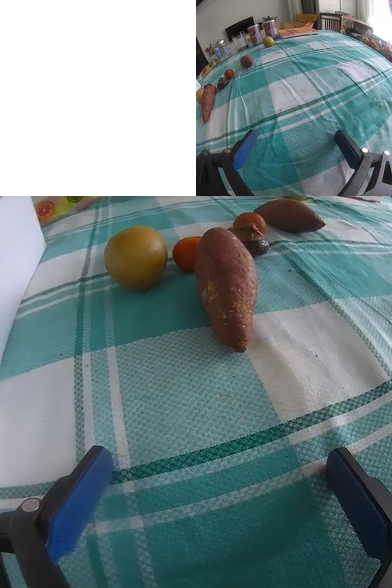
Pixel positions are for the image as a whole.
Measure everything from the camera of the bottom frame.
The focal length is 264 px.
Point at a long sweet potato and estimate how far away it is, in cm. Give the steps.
Position in the image: (228, 286)
Endpoints: (199, 296), (258, 283)
Span in pixels = √((258 − 199)² + (296 − 283)²) = 60 px
Actual span ≈ 3.6 cm
Distance = focal length × actual span ÷ span in pixels = 264 × 3.6 ÷ 60 = 15.8 cm
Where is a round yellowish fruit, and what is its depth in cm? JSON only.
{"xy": [135, 256], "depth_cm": 16.0}
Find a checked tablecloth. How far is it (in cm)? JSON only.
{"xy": [306, 348], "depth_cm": 15.1}
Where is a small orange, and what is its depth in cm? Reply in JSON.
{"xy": [187, 252], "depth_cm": 18.7}
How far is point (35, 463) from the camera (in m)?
0.107
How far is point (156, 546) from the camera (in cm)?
9.0
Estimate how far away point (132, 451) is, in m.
0.115
